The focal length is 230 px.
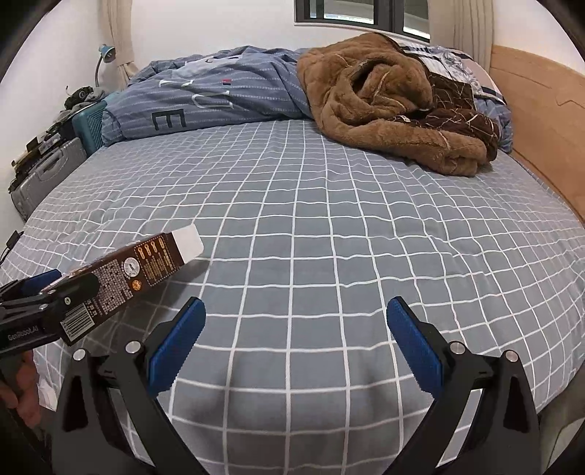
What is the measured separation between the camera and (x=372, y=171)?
43.2 cm

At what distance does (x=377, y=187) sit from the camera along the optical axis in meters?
0.38

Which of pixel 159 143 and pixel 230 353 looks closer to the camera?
pixel 230 353

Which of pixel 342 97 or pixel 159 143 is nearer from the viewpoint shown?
pixel 342 97

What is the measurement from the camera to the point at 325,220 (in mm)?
310

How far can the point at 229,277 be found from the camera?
241 mm

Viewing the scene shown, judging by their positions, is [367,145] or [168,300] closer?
[168,300]

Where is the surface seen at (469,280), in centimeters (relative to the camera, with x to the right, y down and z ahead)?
(22.6, 5.6, 23.1)

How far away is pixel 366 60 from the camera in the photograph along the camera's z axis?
51.4cm

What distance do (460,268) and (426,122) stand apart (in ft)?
1.41

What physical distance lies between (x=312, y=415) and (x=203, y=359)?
104 millimetres

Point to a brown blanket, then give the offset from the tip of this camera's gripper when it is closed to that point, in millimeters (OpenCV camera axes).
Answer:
(387, 99), offset (249, -427, 381)

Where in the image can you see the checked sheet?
(328, 219)

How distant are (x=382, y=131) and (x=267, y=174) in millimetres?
299

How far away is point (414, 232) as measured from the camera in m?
0.29

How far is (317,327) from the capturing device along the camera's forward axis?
0.20 meters

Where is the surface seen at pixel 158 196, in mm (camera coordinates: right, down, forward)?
(-269, -80, 369)

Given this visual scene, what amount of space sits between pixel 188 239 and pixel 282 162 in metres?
0.30

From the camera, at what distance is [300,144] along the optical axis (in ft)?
1.84
